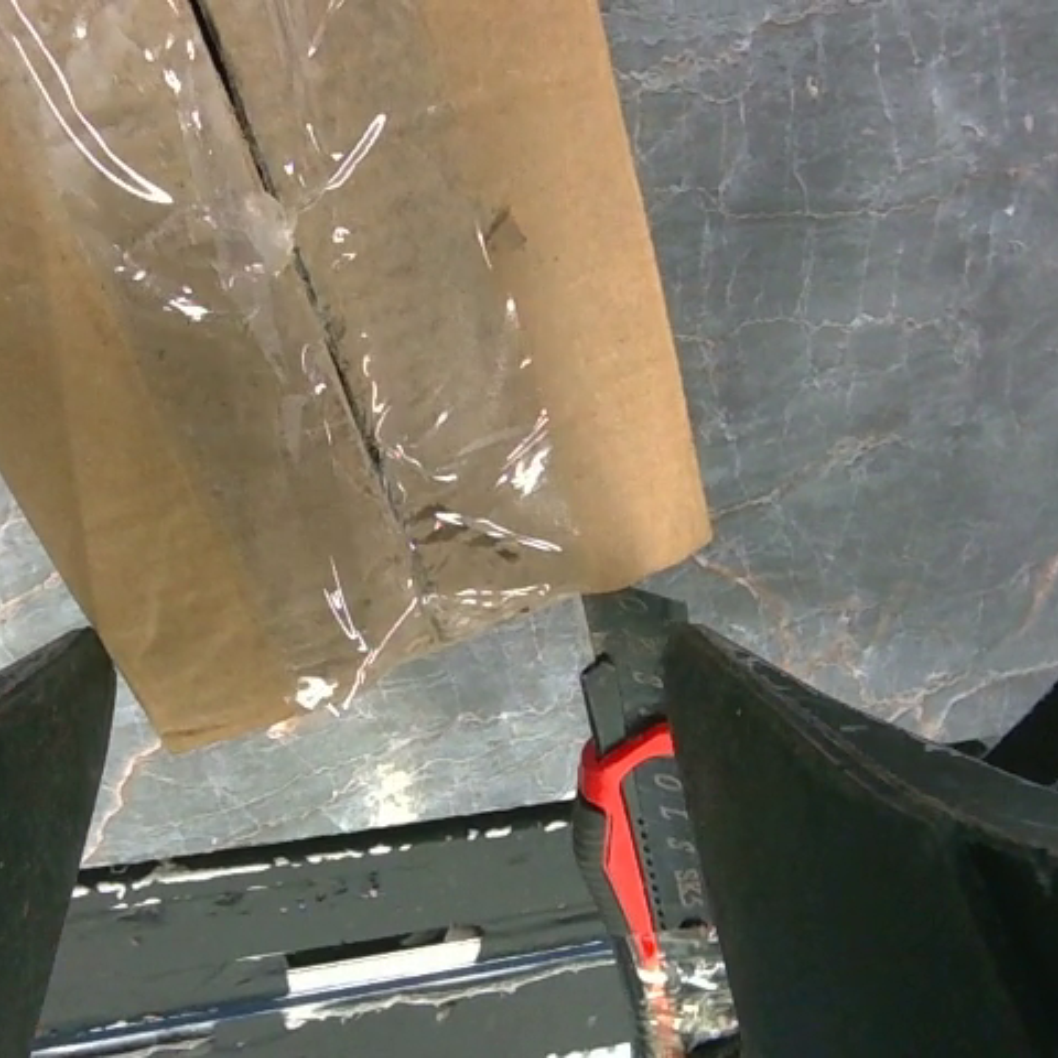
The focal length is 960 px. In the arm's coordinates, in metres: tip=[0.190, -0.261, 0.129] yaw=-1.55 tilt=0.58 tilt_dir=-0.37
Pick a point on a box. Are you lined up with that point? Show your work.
Box: pixel (250, 221)
Where the gripper would land: (386, 650)
Error right in the image ≈ -0.018 m
Error up in the image ≈ 0.064 m
Image right, in the arm's axes = (cos(yaw), sin(yaw)) = (cos(-1.55), sin(-1.55)) = (0.021, -1.000)
Image up, in the arm's axes = (-sin(yaw), cos(yaw)) = (1.000, 0.021)
Move = error right * image right + error up * image up = -0.018 * (0.021, -1.000) + 0.064 * (1.000, 0.021) = (0.064, 0.019) m
Goal = tip + move = (0.190, -0.261) + (0.064, 0.019) = (0.254, -0.242) m
Distance to move = sqrt(0.064^2 + 0.019^2) = 0.067 m
Lined up (within 0.02 m)? 0.067 >= 0.02, so no
